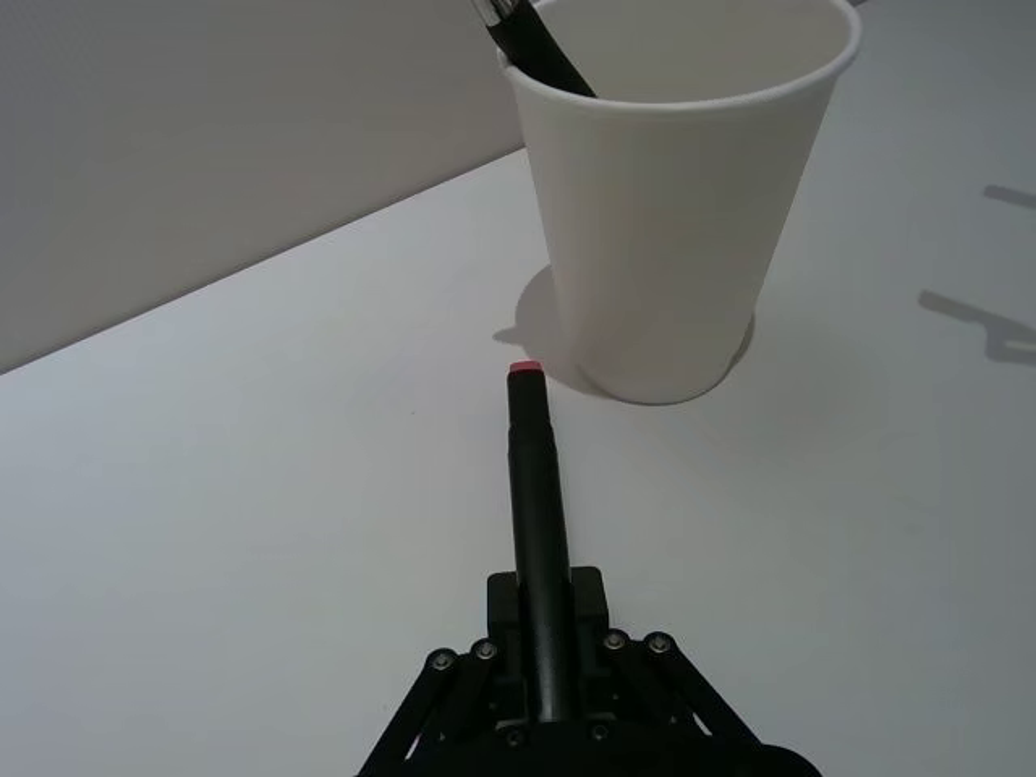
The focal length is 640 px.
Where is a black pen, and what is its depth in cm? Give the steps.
Position in the image: (534, 42)
Edge pixels: (512, 63), (550, 36)
Size in the image = √((550 - 512)² + (63 - 36)²) = 47 px
True size ≈ 1.1 cm
Depth = focal length · true size / size in the image = 640 · 1.1 / 47 = 15.0 cm
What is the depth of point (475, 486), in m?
0.214
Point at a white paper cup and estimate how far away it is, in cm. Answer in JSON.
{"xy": [682, 193], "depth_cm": 15.2}
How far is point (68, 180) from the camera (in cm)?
25.5
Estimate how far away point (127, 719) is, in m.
0.173
